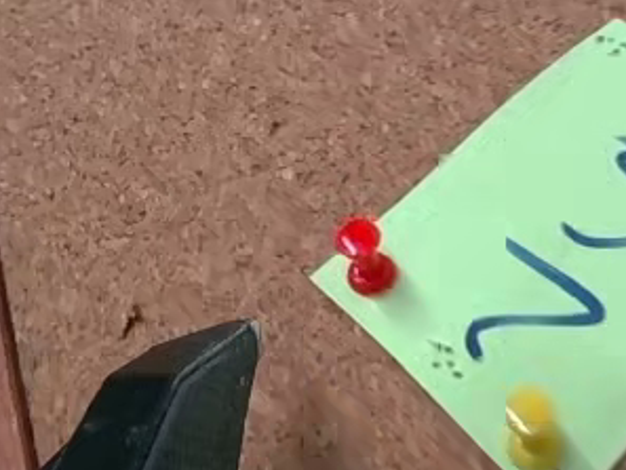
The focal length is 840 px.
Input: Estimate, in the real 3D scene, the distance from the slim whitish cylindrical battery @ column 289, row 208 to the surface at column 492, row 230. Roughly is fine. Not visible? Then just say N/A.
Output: N/A
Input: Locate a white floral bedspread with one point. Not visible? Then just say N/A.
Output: N/A
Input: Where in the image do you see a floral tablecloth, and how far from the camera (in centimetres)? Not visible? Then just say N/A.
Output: N/A
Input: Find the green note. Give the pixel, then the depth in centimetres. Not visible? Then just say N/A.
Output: column 589, row 287, 13 cm
